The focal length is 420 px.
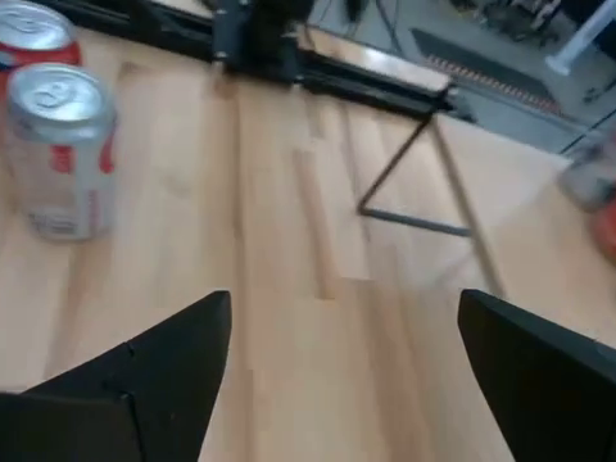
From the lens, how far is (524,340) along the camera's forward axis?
3.07 inches

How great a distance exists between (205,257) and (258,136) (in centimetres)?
18.4

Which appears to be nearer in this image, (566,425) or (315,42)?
(566,425)

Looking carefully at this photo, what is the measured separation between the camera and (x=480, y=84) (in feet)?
9.853

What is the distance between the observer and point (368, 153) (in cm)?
55.9

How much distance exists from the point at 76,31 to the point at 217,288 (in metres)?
0.356

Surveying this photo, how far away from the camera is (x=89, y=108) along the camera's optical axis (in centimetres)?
25.9

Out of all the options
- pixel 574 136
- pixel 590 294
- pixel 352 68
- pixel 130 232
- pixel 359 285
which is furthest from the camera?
pixel 574 136

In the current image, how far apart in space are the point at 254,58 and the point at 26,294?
388mm

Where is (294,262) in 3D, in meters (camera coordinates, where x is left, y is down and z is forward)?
(0.013, 0.031, 0.404)

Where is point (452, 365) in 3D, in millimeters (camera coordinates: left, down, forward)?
(-141, 131, 404)

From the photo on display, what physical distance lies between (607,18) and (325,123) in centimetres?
453.5

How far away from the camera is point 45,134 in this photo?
246 millimetres

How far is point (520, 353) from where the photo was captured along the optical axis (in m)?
0.079

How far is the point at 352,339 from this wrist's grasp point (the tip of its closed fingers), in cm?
28.2

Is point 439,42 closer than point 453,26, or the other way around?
point 439,42

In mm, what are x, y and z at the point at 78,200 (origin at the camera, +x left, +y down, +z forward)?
(160, -21, 292)

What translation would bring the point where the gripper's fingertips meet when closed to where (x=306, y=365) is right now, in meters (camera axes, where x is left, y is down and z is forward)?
(0.013, 0.092, 0.236)

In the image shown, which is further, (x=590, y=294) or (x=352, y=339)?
(x=352, y=339)

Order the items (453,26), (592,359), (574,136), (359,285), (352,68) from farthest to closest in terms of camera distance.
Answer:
1. (453,26)
2. (574,136)
3. (352,68)
4. (359,285)
5. (592,359)

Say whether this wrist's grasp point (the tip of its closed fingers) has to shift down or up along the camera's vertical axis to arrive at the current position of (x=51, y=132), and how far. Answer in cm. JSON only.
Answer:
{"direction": "up", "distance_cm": 7.7}

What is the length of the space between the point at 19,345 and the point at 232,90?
36.8 cm

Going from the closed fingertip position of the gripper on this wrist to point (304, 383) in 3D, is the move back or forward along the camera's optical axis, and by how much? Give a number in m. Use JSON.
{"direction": "forward", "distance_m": 0.227}

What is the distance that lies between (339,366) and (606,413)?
0.310 metres

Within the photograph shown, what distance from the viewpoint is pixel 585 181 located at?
0.376 metres

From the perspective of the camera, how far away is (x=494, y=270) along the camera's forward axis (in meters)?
0.283

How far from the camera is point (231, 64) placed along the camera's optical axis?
521mm
